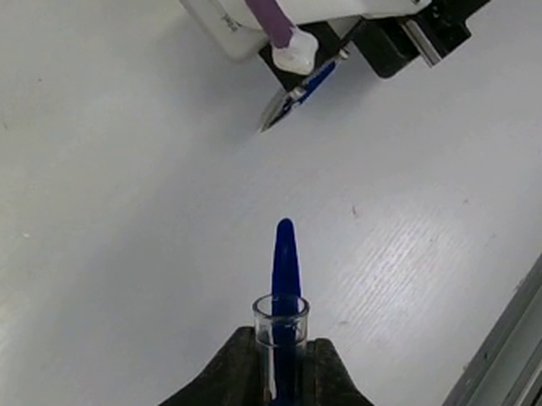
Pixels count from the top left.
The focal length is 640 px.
(1) Estimate how far from the lens the spot at (34, 214) is. Tell me briefly.
Solution: Somewhere near 278 millimetres.
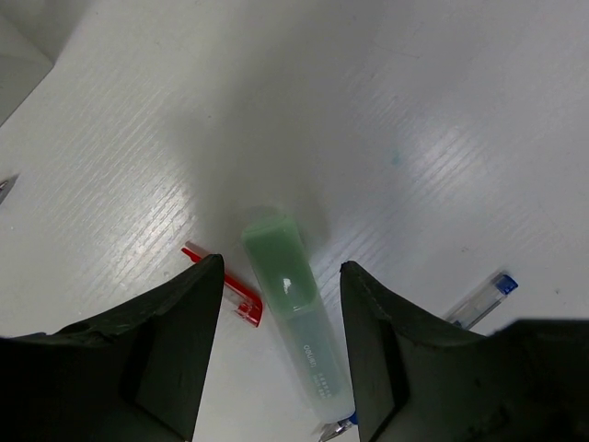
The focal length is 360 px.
(2) Estimate how far from the lens the thin red pen located at (249, 308) is. Tell me briefly.
Solution: Somewhere near 173 millimetres.
